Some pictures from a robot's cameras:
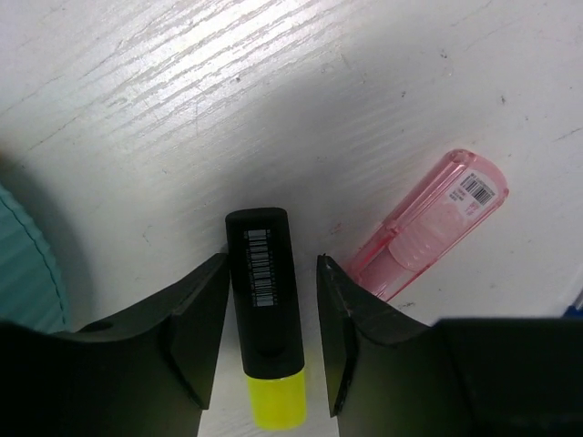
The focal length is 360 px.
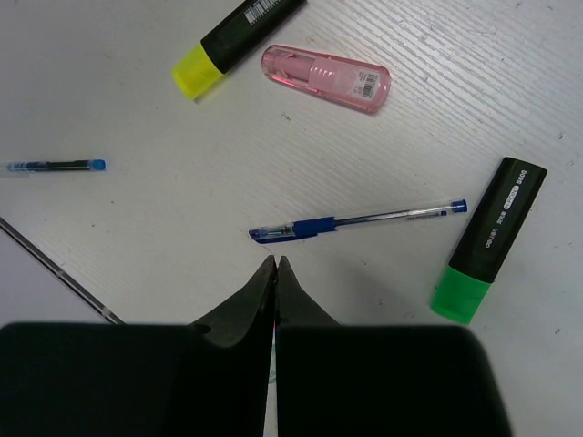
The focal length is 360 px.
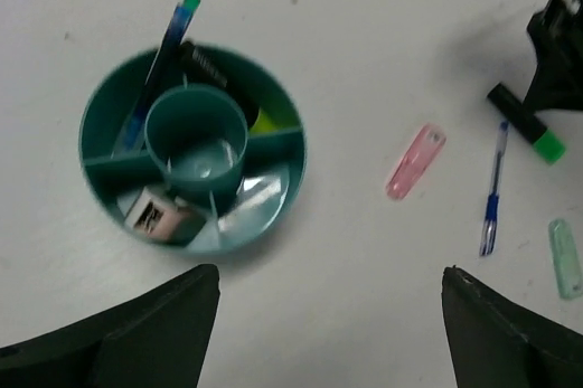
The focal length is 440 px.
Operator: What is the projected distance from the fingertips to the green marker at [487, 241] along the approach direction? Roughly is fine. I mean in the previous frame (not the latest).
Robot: Around 4 cm forward.
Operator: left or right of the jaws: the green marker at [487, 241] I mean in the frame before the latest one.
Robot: Right, judging by the image.
